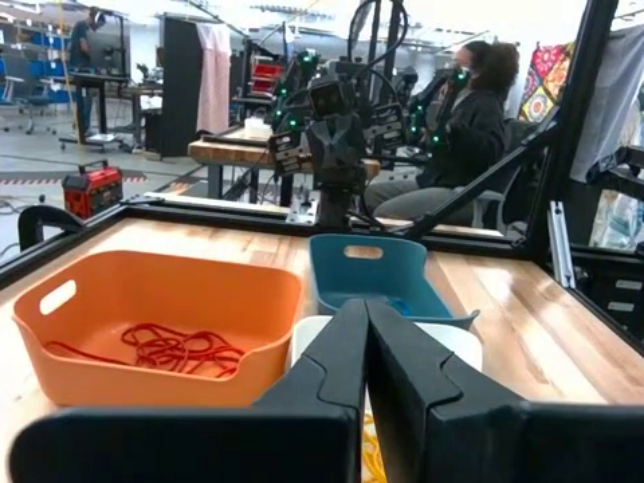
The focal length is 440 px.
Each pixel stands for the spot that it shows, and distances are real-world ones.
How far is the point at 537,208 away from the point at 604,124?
2948 mm

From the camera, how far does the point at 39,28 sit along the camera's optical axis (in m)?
4.776

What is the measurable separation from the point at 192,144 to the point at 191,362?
1.633 metres

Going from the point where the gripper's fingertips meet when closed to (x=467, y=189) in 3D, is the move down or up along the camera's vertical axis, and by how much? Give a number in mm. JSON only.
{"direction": "up", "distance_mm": 111}

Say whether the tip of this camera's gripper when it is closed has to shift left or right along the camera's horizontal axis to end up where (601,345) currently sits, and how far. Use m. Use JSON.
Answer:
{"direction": "right", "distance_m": 0.311}

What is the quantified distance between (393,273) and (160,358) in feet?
0.964

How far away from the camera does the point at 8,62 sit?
481.7cm

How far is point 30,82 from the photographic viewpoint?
4936 mm

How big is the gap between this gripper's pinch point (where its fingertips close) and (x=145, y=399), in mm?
263

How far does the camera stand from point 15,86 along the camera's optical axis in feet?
16.132

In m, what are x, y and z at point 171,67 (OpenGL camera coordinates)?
(-1.649, 1.902, -4.775)

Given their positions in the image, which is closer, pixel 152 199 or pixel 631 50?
pixel 152 199

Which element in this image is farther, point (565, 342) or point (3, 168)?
point (3, 168)

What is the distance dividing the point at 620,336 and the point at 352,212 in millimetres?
437

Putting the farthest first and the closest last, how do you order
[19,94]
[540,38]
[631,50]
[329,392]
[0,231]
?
[19,94] → [540,38] → [0,231] → [631,50] → [329,392]

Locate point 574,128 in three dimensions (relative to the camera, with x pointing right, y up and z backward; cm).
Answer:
(41.8, 18.7, -70.7)

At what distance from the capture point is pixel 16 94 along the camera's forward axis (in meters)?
4.928

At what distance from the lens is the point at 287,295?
1.368 ft

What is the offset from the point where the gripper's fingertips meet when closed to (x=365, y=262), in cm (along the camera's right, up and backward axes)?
(4.4, -0.7, -44.5)

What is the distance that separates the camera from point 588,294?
2.578 ft

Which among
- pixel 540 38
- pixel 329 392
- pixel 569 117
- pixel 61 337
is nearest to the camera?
pixel 329 392

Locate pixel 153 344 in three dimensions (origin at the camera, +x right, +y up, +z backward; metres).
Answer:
(-0.159, -0.097, -0.410)

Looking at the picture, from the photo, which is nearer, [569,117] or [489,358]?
[489,358]

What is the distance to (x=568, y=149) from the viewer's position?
0.721m

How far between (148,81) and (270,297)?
17.198 feet

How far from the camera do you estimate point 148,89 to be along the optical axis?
4.920m

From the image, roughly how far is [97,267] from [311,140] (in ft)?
0.998
